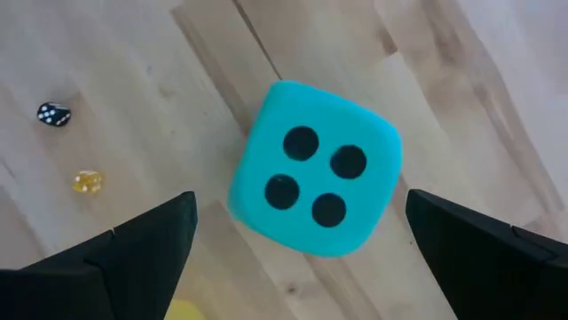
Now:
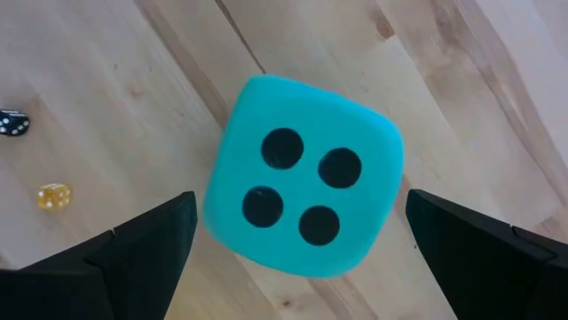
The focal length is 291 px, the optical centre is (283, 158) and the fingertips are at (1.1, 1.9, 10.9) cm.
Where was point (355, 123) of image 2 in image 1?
[362, 124]
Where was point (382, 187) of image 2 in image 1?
[383, 179]
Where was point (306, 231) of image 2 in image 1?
[318, 214]
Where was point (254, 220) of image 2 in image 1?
[274, 203]
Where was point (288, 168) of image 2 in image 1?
[304, 160]
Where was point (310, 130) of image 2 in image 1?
[324, 128]
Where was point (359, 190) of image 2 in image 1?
[364, 181]
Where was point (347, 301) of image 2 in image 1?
[345, 289]
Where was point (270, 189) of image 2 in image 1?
[289, 177]
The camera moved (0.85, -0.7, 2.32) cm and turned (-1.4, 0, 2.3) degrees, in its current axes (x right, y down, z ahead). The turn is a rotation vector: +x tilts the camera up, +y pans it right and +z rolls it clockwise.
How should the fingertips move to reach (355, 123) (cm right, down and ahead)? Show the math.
In image 1: (362, 124)
Lens distortion: small
Without the rotation = (362, 124) rotated by (1.4, 0, -2.3) degrees = (361, 114)
Disparity in y = 114 - 123 = -9 px, too small to triangulate
Depth ~ 11.8 cm
Right of the camera = (x - centre x) * depth / focal length = (355 - 283) * 11.8 / 291 = 2.9 cm
Down from the camera = (y - centre y) * depth / focal length = (123 - 158) * 11.8 / 291 = -1.4 cm
Offset = (right, down, depth) - fingertips = (2.9, -1.4, 11.8) - (1.1, 1.9, 10.9) = (1.8, -3.3, 0.9) cm
Between the fingers? no
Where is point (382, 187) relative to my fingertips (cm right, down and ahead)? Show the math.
In image 1: (383, 179)
Lens distortion: small
Without the rotation = (383, 179) rotated by (1.4, 0, -2.3) degrees = (383, 168)
Disparity in y = 168 - 187 = -19 px
Pixels from centre = 168 - 158 = 10 px
Depth = (focal length * move down - pixels from centre * move ahead) / disparity = (291 * (-0.7) - 10 * 2.32) / (-19) = (-203.7 - 23.2) / (-19) = -226.9 / (-19) = 11.9 cm
Right of the camera = (x - centre x) * depth / focal length = (382 - 283) * 11.9 / 291 = 4.0 cm
Down from the camera = (y - centre y) * depth / focal length = (187 - 158) * 11.9 / 291 = 1.2 cm
Offset = (right, down, depth) - fingertips = (4.0, 1.2, 11.9) - (1.1, 1.9, 10.9) = (2.9, -0.7, 1.0) cm
Between the fingers? maybe
